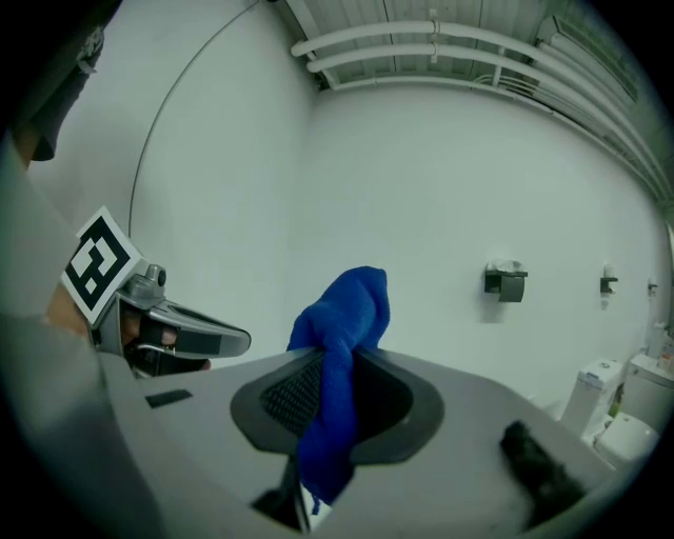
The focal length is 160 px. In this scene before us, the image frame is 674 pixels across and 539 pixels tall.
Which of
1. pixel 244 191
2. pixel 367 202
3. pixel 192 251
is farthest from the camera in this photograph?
pixel 367 202

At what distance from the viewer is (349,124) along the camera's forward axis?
0.880 metres

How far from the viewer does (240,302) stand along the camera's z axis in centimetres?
65.6

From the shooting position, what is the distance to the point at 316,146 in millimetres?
939

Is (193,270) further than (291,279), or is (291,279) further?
(291,279)

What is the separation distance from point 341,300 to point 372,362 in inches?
1.94

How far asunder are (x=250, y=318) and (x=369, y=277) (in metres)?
0.765

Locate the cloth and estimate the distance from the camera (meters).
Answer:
(339, 348), 0.097 meters

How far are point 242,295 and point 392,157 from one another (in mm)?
1065

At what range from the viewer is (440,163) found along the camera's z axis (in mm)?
679

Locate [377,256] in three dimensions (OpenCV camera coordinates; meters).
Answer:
(0.189, -0.059, 0.755)

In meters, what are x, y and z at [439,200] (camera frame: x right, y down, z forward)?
(0.500, -0.336, 0.674)

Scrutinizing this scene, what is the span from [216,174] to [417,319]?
3.546 ft

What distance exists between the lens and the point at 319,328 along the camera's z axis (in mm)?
106

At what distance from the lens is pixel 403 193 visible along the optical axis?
0.735 meters

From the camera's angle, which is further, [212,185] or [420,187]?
[420,187]

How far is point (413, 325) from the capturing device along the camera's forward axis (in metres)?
0.673

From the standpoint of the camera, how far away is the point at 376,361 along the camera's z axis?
0.261 feet
